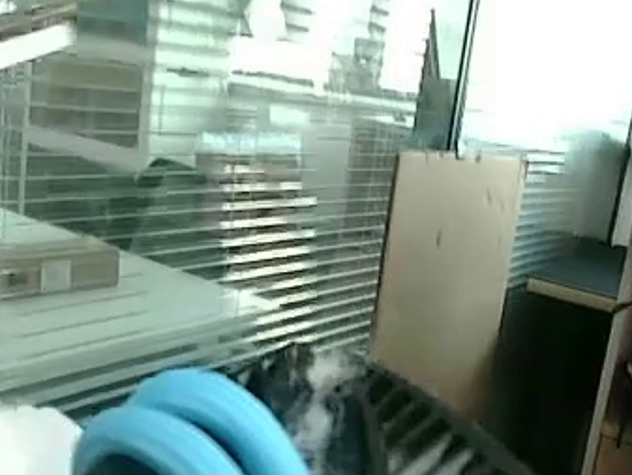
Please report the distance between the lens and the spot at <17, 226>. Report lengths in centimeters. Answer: I'd estimate 86.8 centimeters.
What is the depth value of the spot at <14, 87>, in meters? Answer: The depth is 0.816 meters.
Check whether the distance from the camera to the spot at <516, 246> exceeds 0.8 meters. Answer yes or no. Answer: yes
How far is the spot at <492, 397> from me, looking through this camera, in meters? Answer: Maybe 1.779 meters.
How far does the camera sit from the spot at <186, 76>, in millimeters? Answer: I'd estimate 988 millimeters.
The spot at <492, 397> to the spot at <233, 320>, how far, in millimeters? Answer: roughly 838 millimeters
